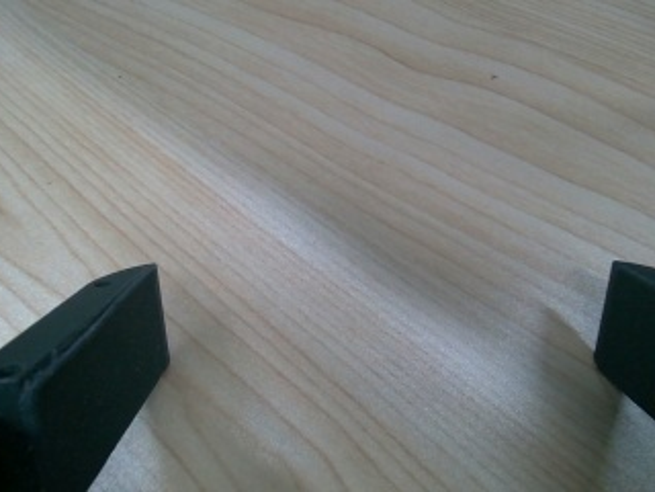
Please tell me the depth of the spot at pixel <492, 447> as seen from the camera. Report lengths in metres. about 0.084 metres
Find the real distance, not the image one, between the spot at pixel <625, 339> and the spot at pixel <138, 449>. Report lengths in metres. about 0.091 metres
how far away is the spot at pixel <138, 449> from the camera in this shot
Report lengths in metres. about 0.085 metres
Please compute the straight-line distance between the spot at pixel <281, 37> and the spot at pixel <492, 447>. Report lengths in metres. about 0.124 metres
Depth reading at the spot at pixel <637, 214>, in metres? about 0.107 metres
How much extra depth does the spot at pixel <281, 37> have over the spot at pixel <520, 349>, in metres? about 0.044 metres
